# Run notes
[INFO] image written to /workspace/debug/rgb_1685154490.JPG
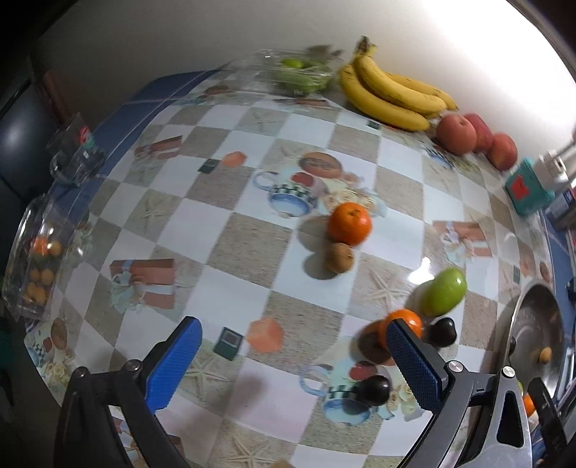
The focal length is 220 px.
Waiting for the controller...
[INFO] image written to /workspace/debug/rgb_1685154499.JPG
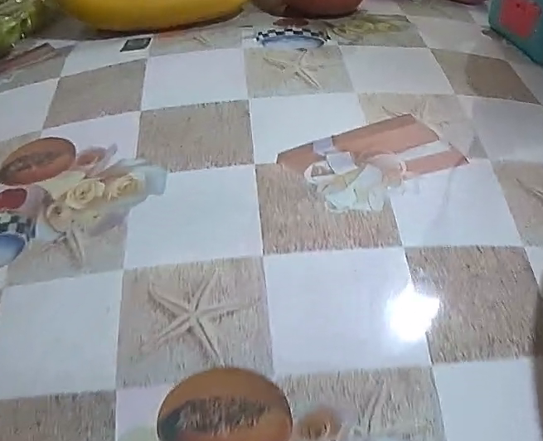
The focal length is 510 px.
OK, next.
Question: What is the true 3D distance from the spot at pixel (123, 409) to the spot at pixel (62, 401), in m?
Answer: 0.029m

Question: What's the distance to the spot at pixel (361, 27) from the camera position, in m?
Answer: 0.378m

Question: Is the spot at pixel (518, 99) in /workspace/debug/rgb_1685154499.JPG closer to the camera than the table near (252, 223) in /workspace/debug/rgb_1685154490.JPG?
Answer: no

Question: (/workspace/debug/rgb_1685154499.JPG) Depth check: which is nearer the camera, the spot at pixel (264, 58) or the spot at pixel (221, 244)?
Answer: the spot at pixel (221, 244)

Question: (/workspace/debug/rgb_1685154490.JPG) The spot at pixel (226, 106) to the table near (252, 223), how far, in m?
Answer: 0.237m

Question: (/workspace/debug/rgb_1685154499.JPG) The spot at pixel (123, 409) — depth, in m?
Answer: 0.191m

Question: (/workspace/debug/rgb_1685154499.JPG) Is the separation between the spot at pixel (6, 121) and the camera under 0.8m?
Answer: yes

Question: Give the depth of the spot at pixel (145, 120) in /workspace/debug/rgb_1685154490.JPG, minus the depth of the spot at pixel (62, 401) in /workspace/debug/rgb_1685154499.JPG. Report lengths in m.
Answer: 0.109m

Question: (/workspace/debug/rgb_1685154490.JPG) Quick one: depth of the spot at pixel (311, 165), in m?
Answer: 0.243m

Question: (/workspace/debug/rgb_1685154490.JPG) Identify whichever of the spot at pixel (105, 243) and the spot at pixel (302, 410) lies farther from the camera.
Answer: the spot at pixel (105, 243)

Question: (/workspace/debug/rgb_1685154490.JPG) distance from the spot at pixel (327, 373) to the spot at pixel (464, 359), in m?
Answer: 0.151m

